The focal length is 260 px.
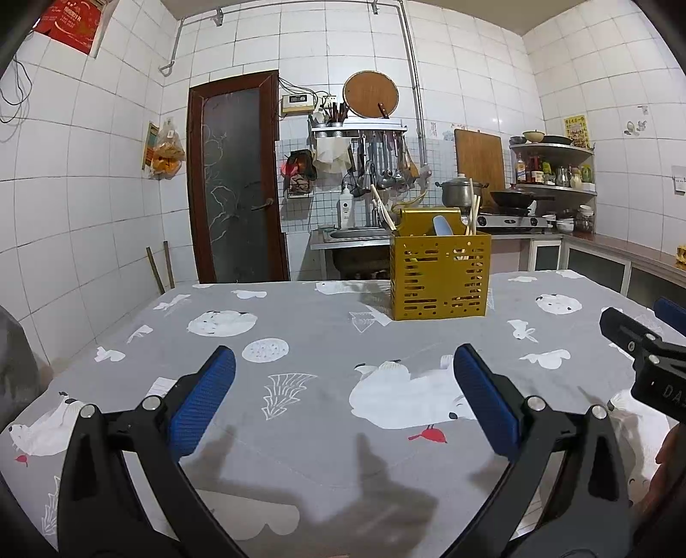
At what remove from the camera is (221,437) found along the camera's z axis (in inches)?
7.09

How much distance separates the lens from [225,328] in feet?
1.261

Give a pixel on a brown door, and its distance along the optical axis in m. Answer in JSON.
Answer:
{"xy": [238, 180], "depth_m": 1.541}

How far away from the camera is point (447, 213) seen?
1.369ft

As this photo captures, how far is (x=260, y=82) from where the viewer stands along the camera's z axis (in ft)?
4.453

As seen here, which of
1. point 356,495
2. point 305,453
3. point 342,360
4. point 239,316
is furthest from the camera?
point 239,316

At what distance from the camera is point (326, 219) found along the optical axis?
164.2 centimetres

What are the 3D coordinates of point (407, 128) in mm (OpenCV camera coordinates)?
(433, -963, 1536)

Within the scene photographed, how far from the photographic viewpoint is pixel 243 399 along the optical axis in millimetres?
232

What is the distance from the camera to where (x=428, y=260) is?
365mm

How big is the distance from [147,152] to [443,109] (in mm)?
2035

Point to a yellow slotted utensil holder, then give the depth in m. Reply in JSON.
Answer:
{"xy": [440, 275], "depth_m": 0.369}

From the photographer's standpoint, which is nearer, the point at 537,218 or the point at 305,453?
the point at 305,453

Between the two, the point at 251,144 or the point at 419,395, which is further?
the point at 251,144

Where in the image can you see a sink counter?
(352,236)

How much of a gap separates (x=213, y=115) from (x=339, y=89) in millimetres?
857

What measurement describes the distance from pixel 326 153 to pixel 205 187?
837mm

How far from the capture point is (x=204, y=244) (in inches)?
63.63

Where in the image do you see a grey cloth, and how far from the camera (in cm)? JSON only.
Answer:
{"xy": [309, 344], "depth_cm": 34.0}

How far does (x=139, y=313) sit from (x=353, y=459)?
1.597 ft

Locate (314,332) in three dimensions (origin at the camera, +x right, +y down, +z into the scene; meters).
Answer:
(-0.040, 0.083, 0.369)
